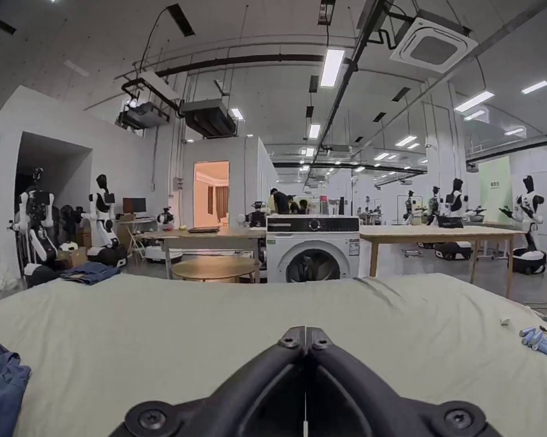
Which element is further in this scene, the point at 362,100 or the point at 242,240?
the point at 362,100

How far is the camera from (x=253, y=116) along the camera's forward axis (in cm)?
877.4

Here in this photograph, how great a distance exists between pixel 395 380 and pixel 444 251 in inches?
161.63

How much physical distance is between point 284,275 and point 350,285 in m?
0.587

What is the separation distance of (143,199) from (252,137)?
3.489 m

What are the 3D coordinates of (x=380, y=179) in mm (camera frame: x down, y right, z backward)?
(-1482, 3871, -7396)

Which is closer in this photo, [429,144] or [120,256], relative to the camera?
[120,256]

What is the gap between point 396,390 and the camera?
0.255m

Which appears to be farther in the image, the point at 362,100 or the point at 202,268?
the point at 362,100

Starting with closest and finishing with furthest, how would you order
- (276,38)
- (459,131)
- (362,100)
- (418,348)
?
(418,348), (276,38), (459,131), (362,100)

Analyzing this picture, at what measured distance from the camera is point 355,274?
131.5 centimetres

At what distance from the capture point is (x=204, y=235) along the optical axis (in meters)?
1.486

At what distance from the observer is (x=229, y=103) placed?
302.70 inches

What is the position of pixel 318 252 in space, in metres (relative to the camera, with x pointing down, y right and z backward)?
(0.211, 0.278, -1.332)

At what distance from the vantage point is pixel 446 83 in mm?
4749

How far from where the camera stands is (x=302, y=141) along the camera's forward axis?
852.7cm

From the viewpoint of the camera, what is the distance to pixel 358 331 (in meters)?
0.477

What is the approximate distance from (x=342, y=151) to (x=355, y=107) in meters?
2.013

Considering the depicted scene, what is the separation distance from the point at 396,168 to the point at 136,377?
27.705 ft

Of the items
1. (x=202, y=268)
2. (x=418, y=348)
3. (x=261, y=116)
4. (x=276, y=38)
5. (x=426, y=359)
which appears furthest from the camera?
(x=261, y=116)

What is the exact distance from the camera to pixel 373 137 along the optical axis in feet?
25.325

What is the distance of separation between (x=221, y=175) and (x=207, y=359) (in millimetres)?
6758

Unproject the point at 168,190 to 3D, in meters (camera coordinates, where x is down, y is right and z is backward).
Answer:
(-0.800, -2.919, -5.716)
